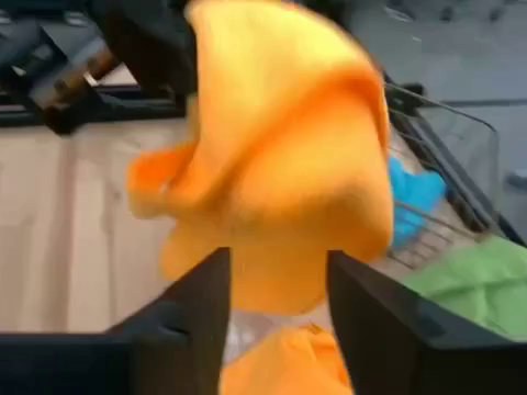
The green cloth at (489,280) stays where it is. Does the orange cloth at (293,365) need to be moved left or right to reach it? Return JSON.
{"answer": "right"}
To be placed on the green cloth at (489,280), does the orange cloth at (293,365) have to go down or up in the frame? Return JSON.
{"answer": "up"}
